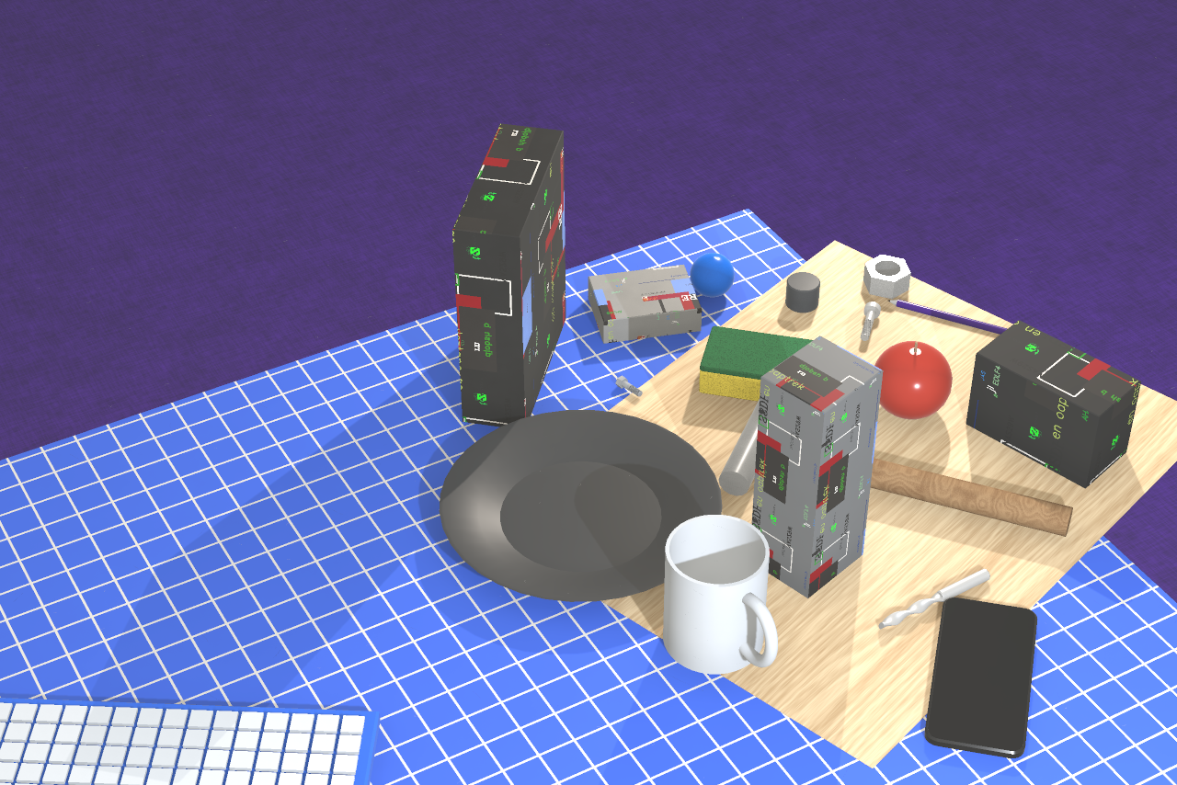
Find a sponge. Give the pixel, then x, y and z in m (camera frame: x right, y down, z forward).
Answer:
(742, 360), at (0.136, -0.028, 1.893)

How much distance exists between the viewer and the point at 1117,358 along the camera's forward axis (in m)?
3.221

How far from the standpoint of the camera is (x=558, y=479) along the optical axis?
1815 millimetres

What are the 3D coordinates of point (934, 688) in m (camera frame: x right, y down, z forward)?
(0.263, 0.225, 1.625)

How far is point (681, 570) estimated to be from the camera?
166.9 centimetres

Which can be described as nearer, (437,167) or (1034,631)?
(1034,631)

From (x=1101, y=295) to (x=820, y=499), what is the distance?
1.822 m

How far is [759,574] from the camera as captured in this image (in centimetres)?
160.1

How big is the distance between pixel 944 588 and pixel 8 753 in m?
0.730

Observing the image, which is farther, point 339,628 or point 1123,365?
point 1123,365

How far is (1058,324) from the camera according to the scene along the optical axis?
3.287 metres

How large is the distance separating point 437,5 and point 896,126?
3.025 ft

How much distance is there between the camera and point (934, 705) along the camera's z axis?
1.612m

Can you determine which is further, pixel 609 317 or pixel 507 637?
pixel 609 317

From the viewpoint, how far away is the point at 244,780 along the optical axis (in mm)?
1547

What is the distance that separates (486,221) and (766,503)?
32.5 cm

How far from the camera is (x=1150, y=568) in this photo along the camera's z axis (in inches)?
113.24

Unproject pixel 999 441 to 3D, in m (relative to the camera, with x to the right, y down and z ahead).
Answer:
(0.356, 0.043, 1.855)
